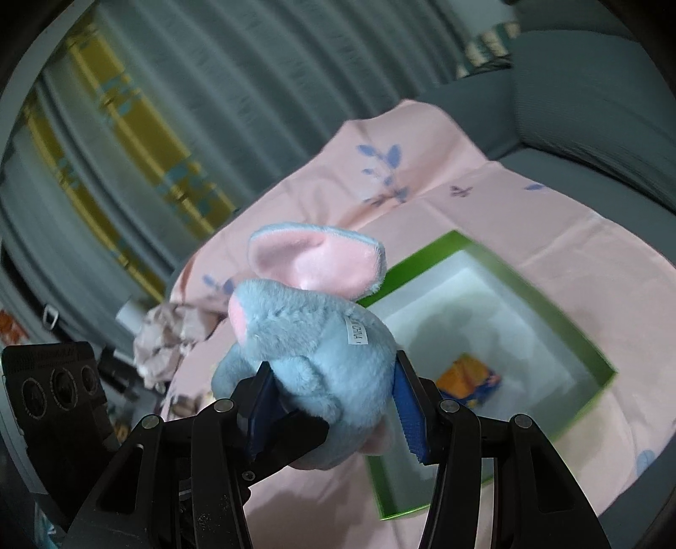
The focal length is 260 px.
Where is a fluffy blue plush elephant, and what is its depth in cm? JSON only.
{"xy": [329, 351], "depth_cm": 10.0}
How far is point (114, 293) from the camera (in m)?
1.119
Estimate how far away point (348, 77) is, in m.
0.806
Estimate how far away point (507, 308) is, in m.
0.263
